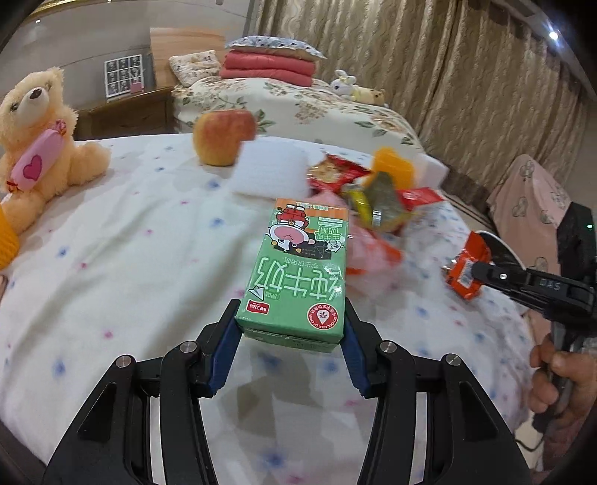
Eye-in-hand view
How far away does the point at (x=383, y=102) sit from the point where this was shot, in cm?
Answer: 117.0 centimetres
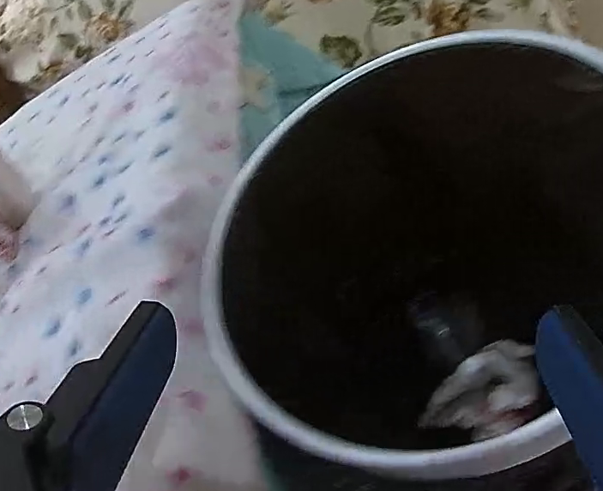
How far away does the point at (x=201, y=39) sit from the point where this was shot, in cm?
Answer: 35.5 centimetres
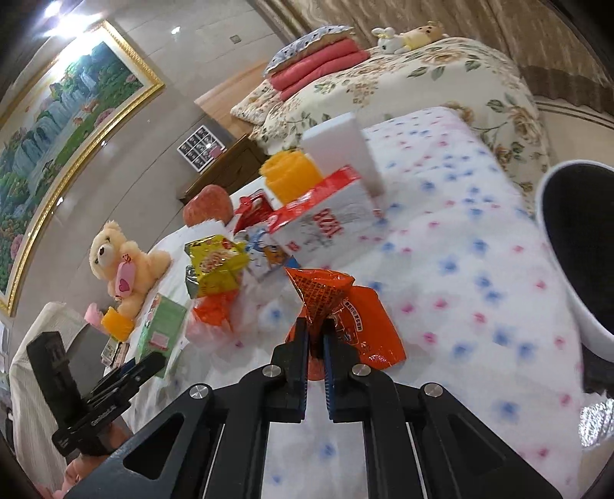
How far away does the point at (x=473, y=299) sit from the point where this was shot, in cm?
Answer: 11.2 centimetres
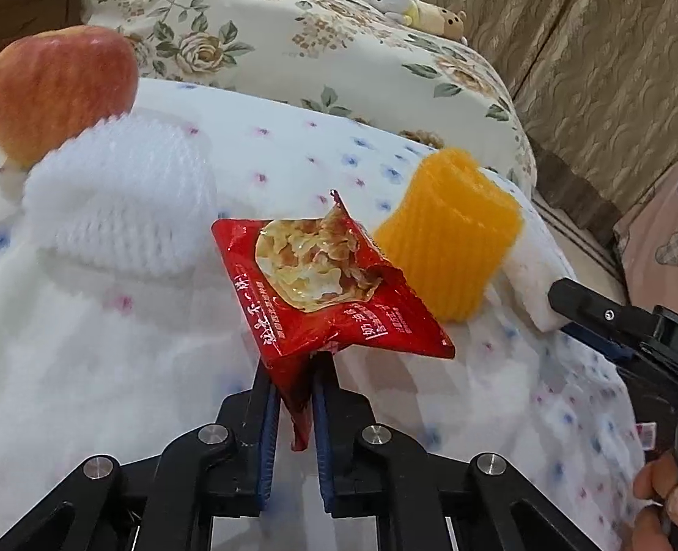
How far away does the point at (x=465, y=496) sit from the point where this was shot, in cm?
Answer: 6.7 centimetres
